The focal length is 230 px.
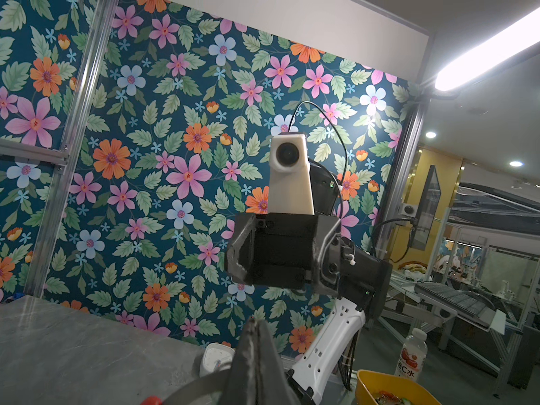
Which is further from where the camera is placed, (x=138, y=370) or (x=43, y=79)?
(x=43, y=79)

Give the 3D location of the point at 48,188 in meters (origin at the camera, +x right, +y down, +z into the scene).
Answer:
(-0.671, -0.041, 0.648)

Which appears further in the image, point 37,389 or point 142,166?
point 142,166

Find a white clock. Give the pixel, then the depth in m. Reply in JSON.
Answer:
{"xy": [215, 360], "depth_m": 0.587}

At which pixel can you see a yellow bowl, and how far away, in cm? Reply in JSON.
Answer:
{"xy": [396, 388], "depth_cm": 71.7}

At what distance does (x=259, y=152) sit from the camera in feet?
2.43

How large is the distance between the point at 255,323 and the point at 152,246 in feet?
2.43

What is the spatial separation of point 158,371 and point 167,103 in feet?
2.33

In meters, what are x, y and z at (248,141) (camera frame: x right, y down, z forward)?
(-0.073, -0.184, 0.736)

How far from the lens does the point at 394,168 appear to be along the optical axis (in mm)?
768

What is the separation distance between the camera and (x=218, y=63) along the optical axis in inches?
28.37

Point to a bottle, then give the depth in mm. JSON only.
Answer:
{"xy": [411, 353], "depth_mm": 789}

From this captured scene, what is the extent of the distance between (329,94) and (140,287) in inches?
33.50

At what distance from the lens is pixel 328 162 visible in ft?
2.49

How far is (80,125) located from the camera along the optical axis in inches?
26.66

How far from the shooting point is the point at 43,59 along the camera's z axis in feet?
1.78

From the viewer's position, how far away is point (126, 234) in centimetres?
70.8

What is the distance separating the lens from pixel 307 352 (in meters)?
0.45

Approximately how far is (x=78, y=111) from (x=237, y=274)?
79.4 cm

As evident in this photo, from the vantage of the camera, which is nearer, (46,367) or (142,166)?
(46,367)
